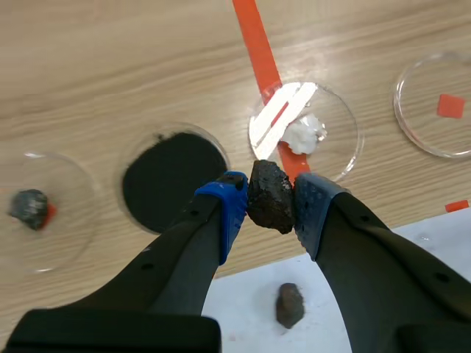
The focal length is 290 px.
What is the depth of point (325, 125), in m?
0.240
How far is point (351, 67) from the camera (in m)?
0.250
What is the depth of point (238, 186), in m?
0.125
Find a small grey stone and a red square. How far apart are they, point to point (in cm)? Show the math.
Small grey stone: at (30, 207), depth ≈ 20.5 cm
Red square: at (450, 106), depth ≈ 24.5 cm
Offset in the image plane ≈ 34.1 cm
Depth offset = 24.5 − 20.5 = 4.0 cm
Distance = √(offset in the image plane² + depth offset²) = √(34.1² + 4.0²) = 34.3 cm
